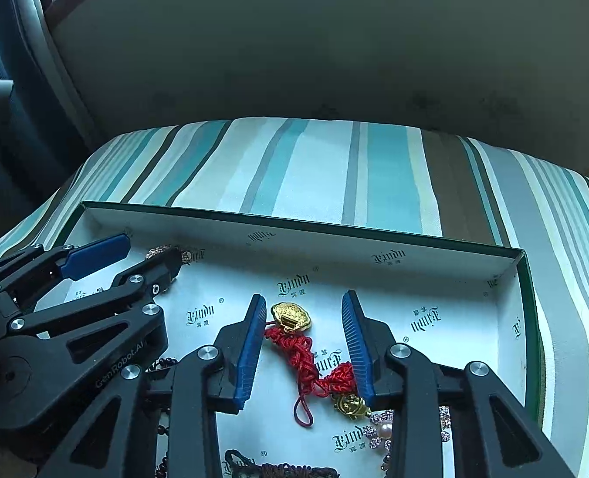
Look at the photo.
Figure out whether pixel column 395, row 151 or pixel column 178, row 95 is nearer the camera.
pixel column 395, row 151
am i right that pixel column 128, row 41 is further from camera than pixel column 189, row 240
yes
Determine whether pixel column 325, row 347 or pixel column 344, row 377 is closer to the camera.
pixel column 344, row 377
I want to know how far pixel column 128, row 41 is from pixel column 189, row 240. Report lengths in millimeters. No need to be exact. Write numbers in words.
five hundred eighty-one millimetres
